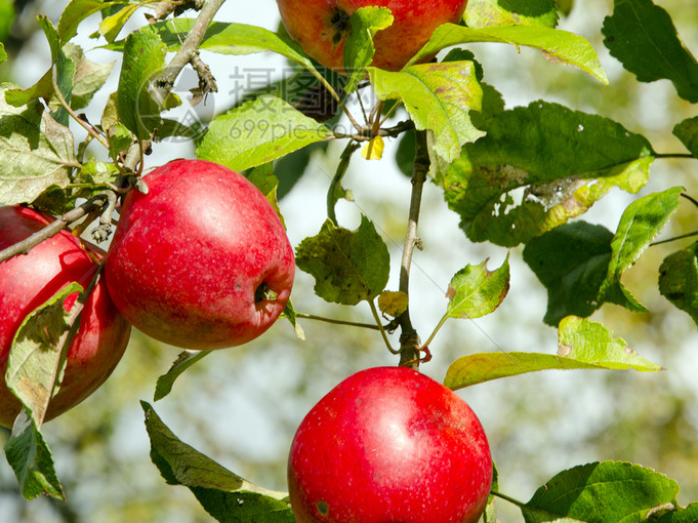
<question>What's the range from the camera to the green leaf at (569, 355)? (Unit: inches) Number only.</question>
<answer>19.3</answer>
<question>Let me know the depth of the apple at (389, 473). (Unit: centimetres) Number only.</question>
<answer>48.7</answer>
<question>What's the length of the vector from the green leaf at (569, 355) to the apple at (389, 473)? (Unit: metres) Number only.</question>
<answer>0.073</answer>
